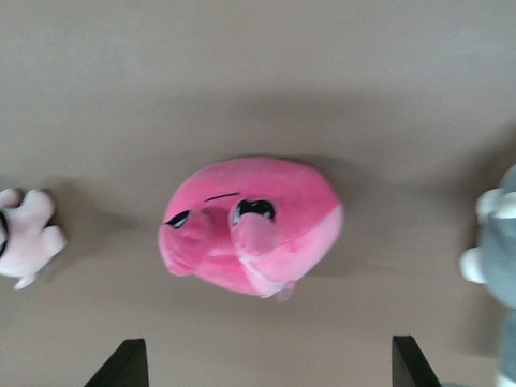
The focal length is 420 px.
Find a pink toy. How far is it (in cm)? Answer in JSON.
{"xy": [250, 223], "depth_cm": 32.5}
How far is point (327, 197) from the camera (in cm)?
42.5
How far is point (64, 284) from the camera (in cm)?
62.4
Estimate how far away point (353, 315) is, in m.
0.533
